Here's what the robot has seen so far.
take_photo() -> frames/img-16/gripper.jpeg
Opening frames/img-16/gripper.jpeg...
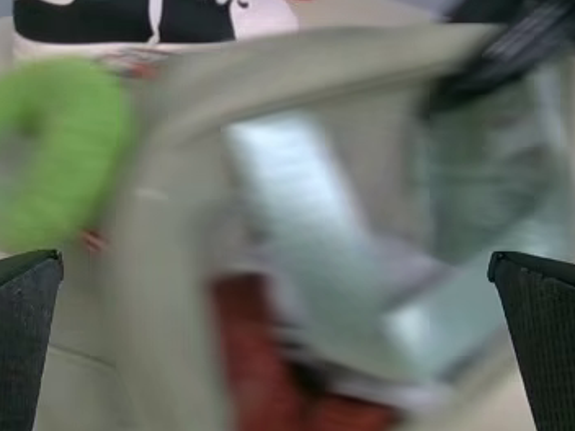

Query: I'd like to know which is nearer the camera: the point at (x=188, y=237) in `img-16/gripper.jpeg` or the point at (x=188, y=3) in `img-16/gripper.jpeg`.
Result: The point at (x=188, y=237) in `img-16/gripper.jpeg`.
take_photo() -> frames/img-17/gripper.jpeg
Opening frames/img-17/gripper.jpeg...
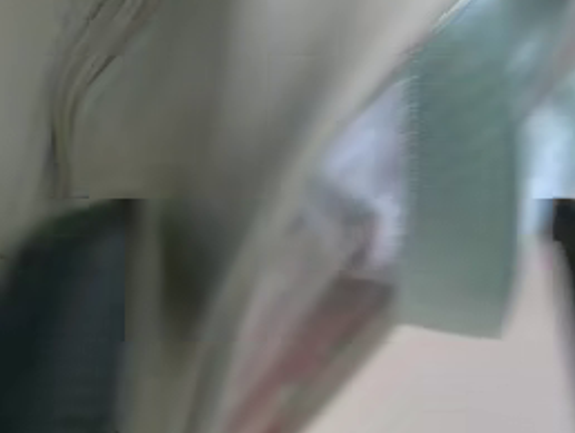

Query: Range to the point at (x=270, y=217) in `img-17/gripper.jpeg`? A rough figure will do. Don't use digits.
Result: Ten centimetres.
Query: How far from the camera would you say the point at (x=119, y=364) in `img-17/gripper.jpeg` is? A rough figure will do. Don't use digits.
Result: Eight centimetres.
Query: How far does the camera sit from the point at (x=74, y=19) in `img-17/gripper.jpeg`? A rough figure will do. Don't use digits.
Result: Eleven centimetres.
